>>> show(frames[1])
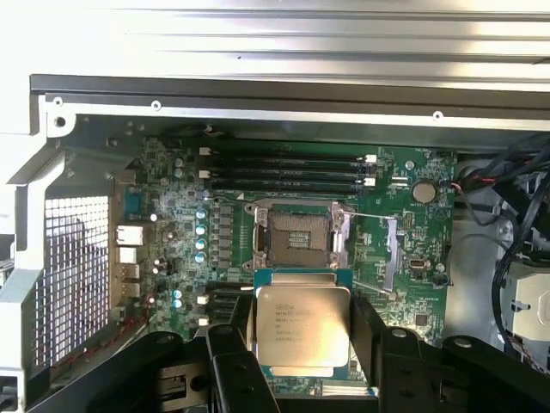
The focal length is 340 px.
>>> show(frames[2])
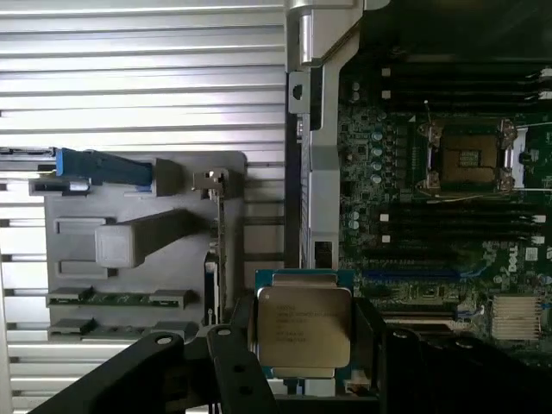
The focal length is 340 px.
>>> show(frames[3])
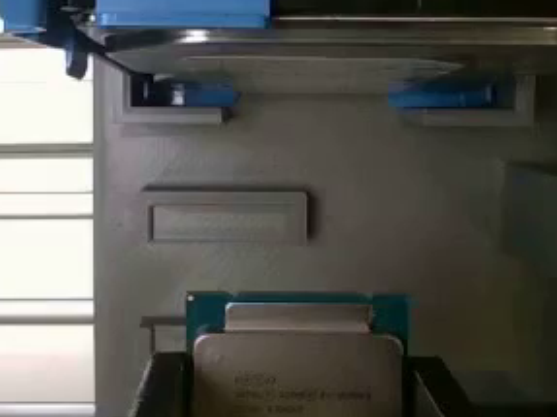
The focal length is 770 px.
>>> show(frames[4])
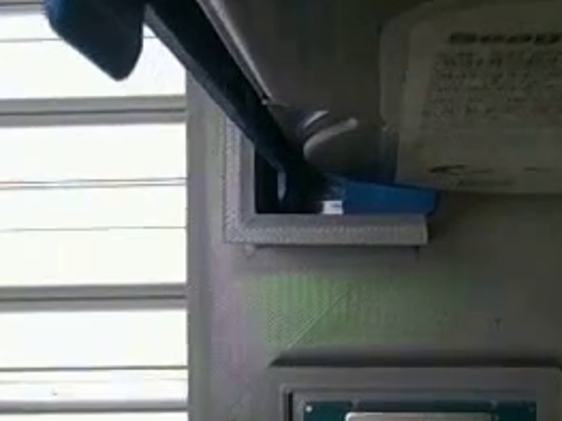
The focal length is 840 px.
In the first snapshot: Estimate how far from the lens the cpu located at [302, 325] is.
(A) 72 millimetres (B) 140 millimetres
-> (B)
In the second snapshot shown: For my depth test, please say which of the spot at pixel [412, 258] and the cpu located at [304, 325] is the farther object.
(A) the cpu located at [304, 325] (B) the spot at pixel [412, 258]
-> (B)
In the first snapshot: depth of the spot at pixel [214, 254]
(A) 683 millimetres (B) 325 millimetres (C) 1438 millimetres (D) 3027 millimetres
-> (B)
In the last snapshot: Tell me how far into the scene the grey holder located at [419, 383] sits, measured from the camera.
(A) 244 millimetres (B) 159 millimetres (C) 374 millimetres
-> (B)
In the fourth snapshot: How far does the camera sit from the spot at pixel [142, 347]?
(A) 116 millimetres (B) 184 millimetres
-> (B)
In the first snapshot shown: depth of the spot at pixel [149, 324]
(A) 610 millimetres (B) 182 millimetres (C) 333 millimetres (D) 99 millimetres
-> (C)
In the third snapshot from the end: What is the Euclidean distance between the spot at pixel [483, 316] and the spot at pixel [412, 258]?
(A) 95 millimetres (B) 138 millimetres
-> (A)
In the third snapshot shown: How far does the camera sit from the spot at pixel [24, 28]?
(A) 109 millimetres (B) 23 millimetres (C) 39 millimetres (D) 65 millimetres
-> (A)
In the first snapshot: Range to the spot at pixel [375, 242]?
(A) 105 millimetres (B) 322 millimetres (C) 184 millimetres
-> (B)
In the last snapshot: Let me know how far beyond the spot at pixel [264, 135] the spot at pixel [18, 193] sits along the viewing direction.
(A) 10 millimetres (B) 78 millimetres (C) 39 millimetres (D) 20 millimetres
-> (B)
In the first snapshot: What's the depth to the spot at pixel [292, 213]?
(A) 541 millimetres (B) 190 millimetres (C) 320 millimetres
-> (C)
